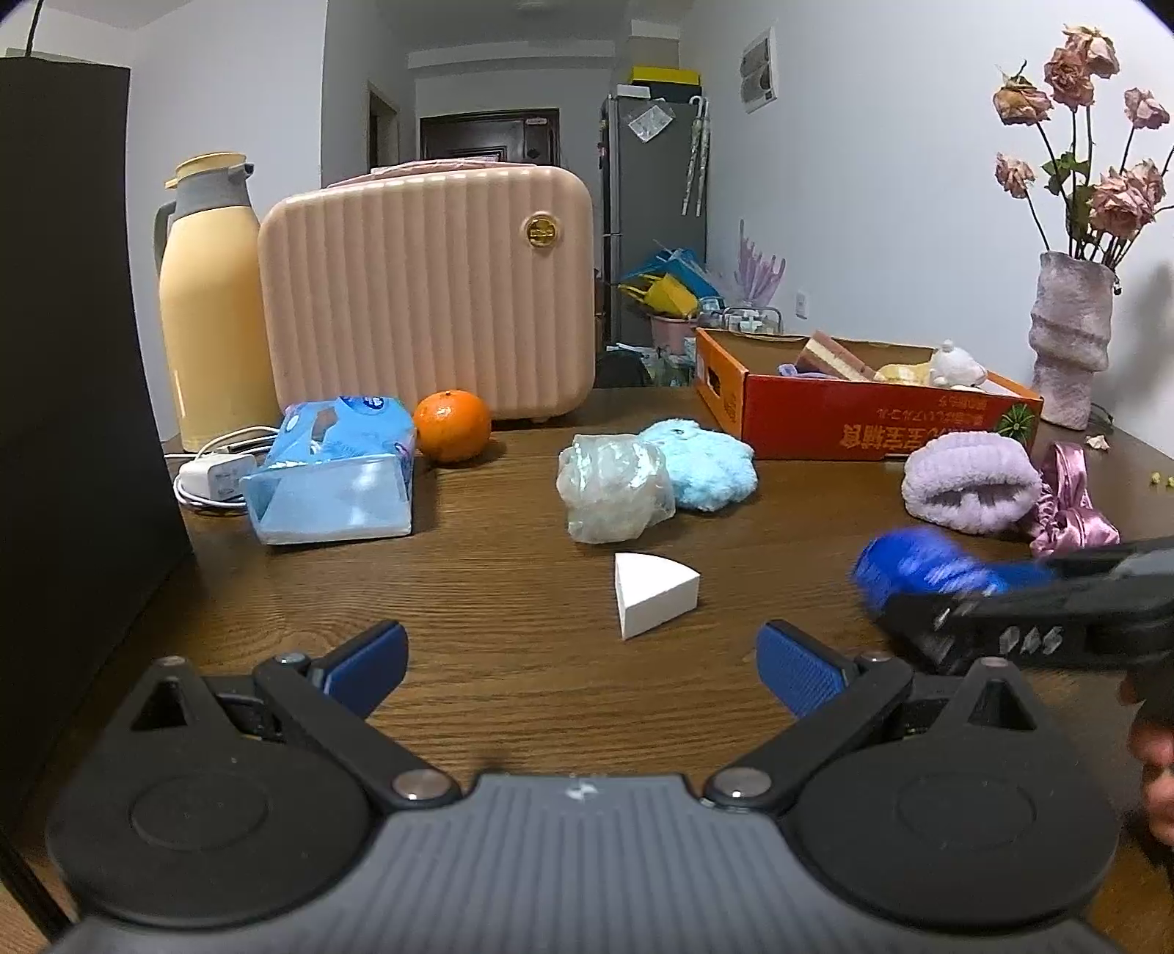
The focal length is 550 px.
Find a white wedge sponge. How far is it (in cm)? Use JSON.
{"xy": [654, 594], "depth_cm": 23.9}
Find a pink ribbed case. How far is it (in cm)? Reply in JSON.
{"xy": [430, 293], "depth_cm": 43.1}
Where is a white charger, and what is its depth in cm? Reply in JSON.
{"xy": [217, 473], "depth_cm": 34.3}
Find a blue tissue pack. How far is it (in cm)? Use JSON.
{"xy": [331, 477], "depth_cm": 29.7}
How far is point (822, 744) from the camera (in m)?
0.067
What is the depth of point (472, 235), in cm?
41.4
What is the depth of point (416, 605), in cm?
26.4
